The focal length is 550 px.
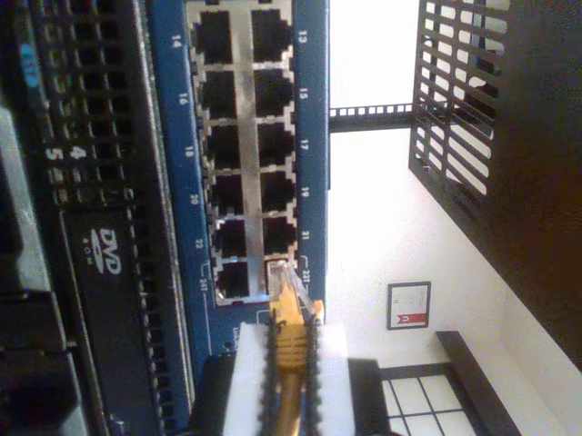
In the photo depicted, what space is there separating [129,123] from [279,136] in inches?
1.58

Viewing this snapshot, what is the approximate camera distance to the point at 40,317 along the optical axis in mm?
150

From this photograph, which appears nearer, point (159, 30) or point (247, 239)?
point (159, 30)

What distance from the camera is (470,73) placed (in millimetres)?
421

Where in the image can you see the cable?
(289, 364)

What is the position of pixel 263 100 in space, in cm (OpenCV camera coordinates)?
(-0.9, -3.1, 14.7)

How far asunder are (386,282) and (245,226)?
3.148 meters

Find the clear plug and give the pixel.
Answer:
(284, 284)

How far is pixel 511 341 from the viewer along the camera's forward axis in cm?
354.8

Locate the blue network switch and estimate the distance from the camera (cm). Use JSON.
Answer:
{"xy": [314, 136], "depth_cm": 15.2}

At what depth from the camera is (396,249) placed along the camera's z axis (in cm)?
312.6

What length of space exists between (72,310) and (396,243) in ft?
9.907

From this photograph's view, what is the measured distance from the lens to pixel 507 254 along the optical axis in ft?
1.236

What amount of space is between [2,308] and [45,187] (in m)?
0.037

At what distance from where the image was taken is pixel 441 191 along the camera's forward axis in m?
0.500

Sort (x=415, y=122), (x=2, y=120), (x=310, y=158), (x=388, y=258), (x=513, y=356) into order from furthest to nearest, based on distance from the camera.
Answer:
(x=513, y=356) → (x=388, y=258) → (x=415, y=122) → (x=310, y=158) → (x=2, y=120)

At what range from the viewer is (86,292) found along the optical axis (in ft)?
0.493

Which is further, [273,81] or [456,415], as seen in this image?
[456,415]

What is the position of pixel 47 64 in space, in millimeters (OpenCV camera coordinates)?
(-56, -34, 124)

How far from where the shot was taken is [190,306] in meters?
0.168
